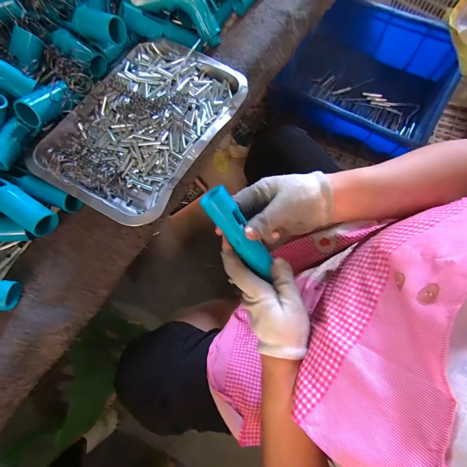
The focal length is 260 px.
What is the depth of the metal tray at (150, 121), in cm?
33.6
